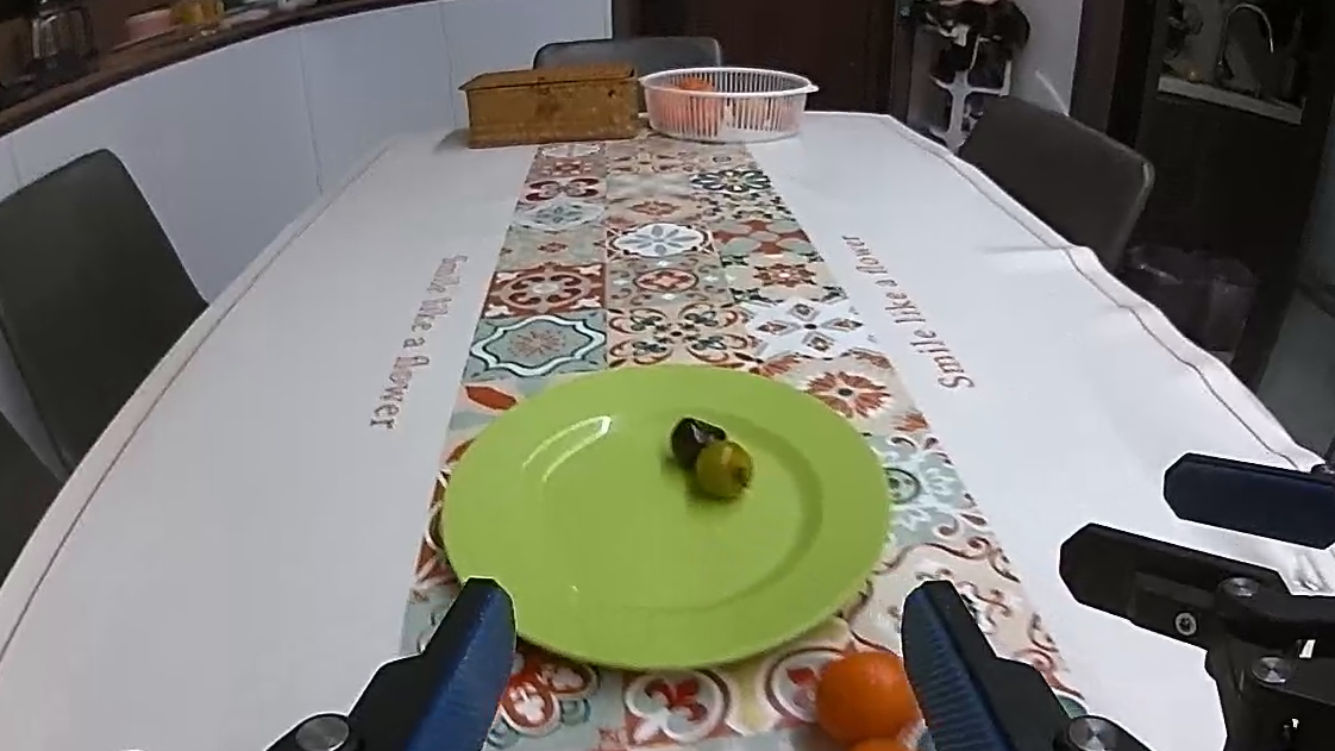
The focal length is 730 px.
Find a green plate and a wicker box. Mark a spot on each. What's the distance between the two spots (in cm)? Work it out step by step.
Green plate: pixel (599, 549), depth: about 34.4 cm
Wicker box: pixel (551, 105), depth: about 98.8 cm
Gap across the image: about 53.3 cm
Depth gap = 98.8 - 34.4 = 64.4 cm
Straight-line distance = sqrt(gap across the image^2 + depth gap^2) = sqrt(53.3^2 + 64.4^2) = 83.6 cm
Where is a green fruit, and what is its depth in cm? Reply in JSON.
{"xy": [724, 468], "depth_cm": 36.2}
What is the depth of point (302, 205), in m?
1.68
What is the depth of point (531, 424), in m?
0.40
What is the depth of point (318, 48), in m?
1.64
